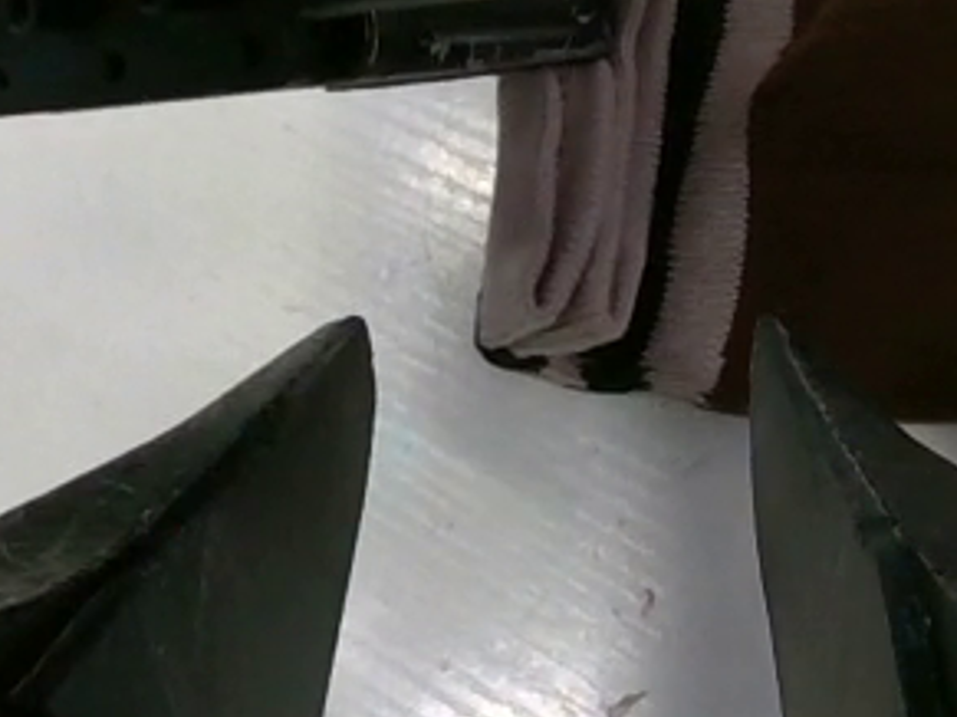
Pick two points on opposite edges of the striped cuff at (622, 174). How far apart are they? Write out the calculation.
Physical size ≈ 3.9 cm
Endpoints: (501, 149), (749, 200)
Size in the image = √((749 - 501)² + (200 - 149)²) = 253 px
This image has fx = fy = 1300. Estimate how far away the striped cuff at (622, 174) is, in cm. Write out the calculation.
Depth = focal length · physical size / size in the image = 1300 · 3.9 / 253 = 20.0 cm
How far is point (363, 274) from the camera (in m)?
0.224
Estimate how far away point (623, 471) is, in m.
0.198
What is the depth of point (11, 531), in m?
0.087
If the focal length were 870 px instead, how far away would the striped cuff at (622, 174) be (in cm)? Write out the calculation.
Depth = focal length · physical size / size in the image = 870 · 3.9 / 253 = 13.4 cm
